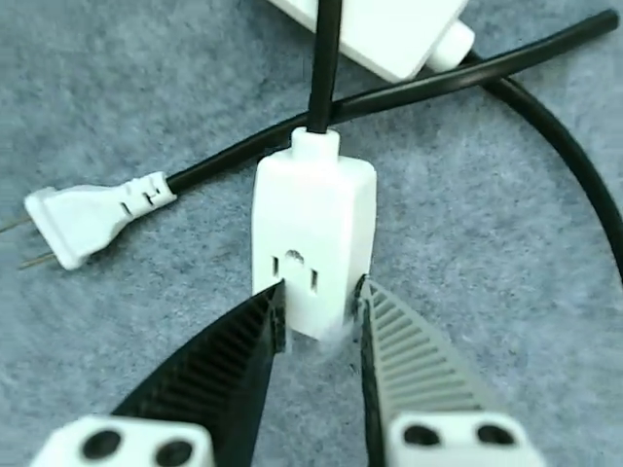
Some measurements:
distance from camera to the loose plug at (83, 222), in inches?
4.5 in
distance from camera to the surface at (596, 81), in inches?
4.0 in
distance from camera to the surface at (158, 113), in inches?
4.2 in
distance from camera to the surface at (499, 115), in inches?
4.1 in
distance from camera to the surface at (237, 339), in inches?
4.0 in
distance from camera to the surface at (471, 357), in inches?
5.2 in
